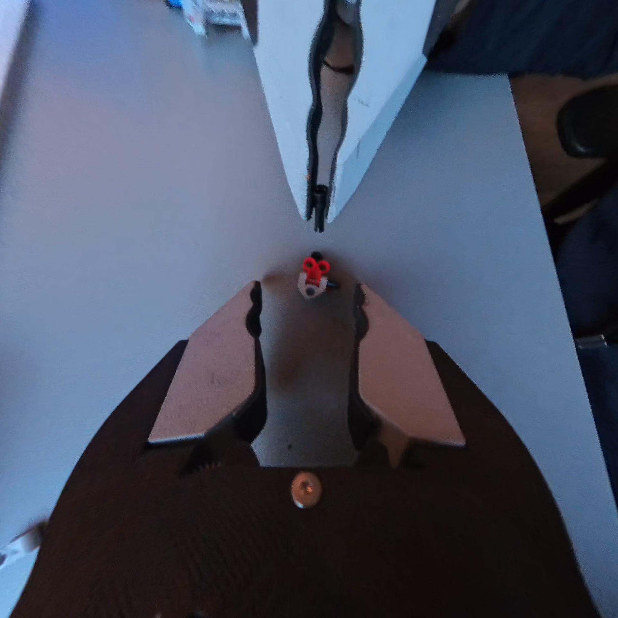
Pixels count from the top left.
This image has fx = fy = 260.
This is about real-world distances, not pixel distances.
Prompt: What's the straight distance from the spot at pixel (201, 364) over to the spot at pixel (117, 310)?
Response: 9.8 cm

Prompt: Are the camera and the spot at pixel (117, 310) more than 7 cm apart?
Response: Yes

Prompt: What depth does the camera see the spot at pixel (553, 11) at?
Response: 18.6 cm

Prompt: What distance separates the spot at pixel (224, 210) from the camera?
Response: 16.6 cm

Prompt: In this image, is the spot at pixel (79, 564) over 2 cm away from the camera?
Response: Yes

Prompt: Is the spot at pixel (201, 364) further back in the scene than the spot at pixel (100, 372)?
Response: No

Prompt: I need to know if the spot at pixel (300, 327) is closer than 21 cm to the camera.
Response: Yes

